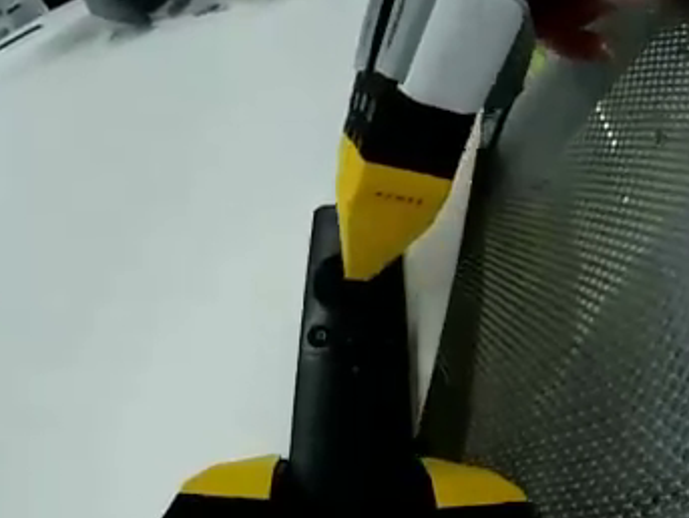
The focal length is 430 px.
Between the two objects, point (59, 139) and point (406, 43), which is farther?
point (59, 139)

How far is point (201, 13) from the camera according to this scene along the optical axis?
19.09 inches

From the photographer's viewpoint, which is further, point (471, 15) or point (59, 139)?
point (59, 139)

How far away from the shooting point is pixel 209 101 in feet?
0.983

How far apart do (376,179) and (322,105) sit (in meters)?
0.188

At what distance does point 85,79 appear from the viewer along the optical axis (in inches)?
14.51

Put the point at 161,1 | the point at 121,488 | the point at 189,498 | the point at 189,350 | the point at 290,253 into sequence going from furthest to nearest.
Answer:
the point at 161,1, the point at 290,253, the point at 189,350, the point at 121,488, the point at 189,498

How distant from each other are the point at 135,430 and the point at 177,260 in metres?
0.085

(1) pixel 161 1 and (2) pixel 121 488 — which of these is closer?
(2) pixel 121 488

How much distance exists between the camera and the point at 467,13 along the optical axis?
87mm

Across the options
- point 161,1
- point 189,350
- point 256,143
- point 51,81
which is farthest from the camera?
point 161,1

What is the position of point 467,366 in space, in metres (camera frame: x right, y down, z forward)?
(0.045, 0.040, 0.150)

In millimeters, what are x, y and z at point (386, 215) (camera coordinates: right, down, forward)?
(13, -13, 127)

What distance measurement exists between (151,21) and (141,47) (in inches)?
4.37

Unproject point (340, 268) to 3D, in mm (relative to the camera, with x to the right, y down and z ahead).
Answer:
(-1, 3, 151)

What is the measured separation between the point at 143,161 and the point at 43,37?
0.639 m

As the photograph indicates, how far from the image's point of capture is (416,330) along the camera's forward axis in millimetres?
158

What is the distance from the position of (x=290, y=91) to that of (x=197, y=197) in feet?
0.418

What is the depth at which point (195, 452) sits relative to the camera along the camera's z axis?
131 millimetres

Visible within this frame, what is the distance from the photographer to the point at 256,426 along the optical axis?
0.454ft

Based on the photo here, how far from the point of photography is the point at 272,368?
15.4 centimetres

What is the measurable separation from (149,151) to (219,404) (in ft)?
0.622

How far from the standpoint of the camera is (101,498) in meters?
0.117
